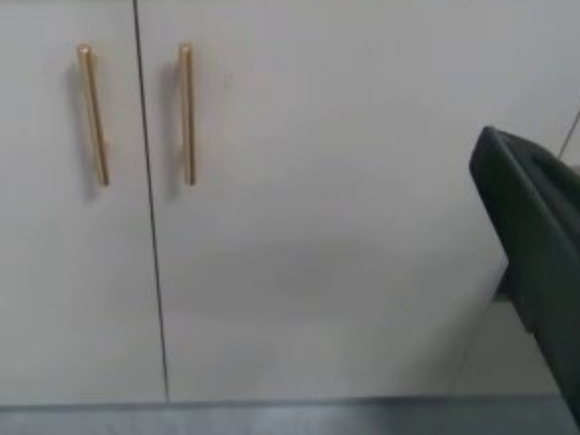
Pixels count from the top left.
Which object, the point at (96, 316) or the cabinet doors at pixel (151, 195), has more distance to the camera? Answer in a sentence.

Of the two, the point at (96, 316) and the cabinet doors at pixel (151, 195), the farther is the point at (96, 316).

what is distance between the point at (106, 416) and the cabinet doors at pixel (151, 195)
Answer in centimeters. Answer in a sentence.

The point at (106, 416) and the cabinet doors at pixel (151, 195) are 56.2 cm apart.

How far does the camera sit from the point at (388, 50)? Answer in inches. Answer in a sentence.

Along the camera's viewing axis, the point at (388, 50) is 22.3 in out.

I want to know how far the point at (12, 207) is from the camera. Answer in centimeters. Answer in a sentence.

The point at (12, 207) has a depth from the camera of 62.7 cm.

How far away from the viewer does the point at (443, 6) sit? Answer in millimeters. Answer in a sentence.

Seen from the camera, the point at (443, 6) lies at a depth of 542 mm.

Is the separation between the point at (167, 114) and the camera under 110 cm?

Yes

